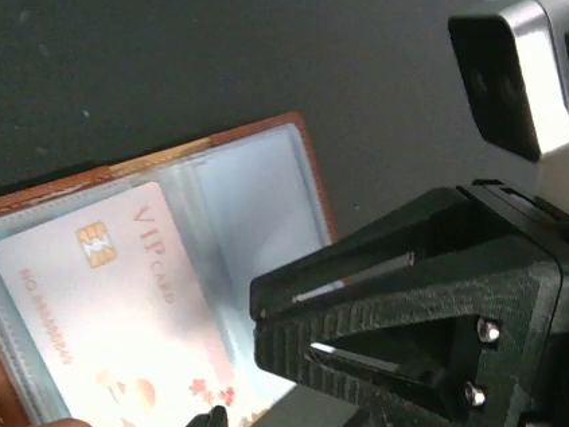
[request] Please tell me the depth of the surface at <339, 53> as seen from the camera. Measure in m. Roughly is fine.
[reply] Maybe 0.27 m.
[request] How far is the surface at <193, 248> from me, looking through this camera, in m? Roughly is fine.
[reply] The camera is 0.18 m from the surface at <193, 248>.
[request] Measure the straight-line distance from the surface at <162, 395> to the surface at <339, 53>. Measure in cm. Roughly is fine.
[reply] It's about 19 cm.
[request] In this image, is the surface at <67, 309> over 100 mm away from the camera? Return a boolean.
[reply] true
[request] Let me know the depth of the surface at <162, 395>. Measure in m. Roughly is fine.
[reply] Approximately 0.16 m.
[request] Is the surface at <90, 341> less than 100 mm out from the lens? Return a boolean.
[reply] false
